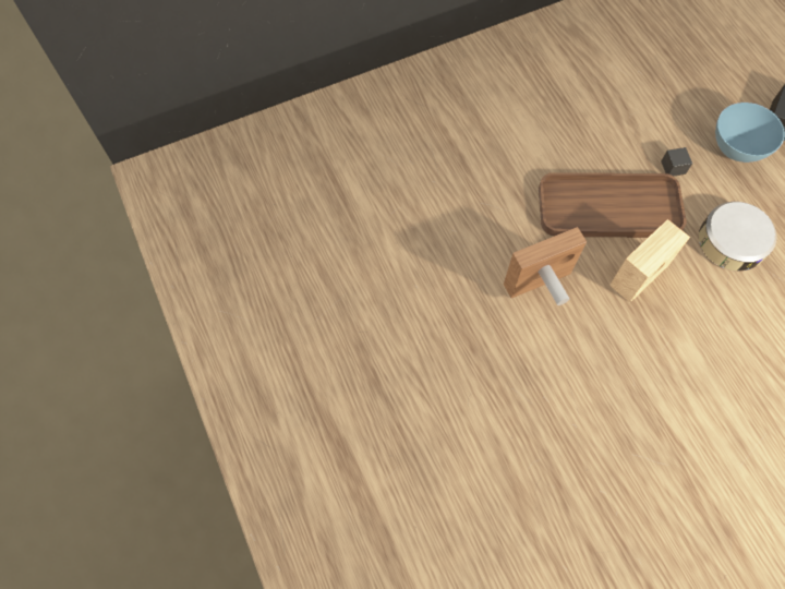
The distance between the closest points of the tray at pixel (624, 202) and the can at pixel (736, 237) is 20 mm.
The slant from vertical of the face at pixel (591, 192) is 90 degrees.
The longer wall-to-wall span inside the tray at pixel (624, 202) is 174 mm.
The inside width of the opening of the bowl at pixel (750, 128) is 82 mm.
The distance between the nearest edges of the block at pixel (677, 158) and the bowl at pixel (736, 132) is 41 mm.
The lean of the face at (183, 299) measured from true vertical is 90 degrees.
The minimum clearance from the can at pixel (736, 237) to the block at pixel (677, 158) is 68 mm.
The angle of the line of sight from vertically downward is 24 degrees.
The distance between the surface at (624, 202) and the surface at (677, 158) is 90 mm.
